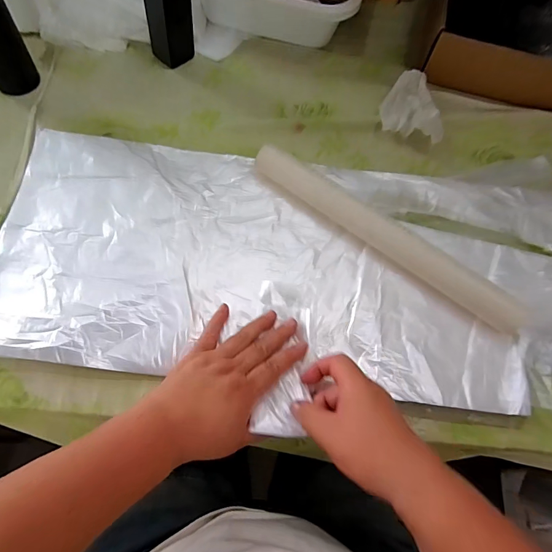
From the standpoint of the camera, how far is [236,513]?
410 millimetres

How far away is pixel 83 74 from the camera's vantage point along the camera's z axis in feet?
1.87

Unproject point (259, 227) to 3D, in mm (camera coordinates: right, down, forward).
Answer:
(-23, -61, 468)

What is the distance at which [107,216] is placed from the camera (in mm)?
444

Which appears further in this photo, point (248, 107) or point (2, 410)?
point (248, 107)

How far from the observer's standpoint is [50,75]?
55.8 centimetres

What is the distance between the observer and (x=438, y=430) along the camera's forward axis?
0.40 meters

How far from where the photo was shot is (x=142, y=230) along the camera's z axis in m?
0.45

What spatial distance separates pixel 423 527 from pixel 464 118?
58.6cm

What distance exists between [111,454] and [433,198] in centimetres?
48.2

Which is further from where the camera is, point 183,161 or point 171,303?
point 183,161

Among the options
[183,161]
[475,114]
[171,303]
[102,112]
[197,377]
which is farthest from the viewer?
[475,114]

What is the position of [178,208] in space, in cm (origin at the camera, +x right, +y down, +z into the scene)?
(-12.6, -8.6, 46.3)

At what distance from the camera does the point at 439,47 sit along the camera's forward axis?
2.135ft

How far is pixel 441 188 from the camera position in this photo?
52.6cm

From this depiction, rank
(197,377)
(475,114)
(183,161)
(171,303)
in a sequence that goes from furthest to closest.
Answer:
(475,114), (183,161), (171,303), (197,377)

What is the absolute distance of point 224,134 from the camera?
0.55m

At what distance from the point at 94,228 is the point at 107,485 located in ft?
0.95

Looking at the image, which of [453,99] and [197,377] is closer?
[197,377]

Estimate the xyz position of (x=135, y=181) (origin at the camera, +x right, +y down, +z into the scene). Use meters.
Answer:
(-0.185, -0.123, 0.472)

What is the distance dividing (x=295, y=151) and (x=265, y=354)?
1.048 feet

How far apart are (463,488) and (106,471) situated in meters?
0.27

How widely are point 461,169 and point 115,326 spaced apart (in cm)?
52.7
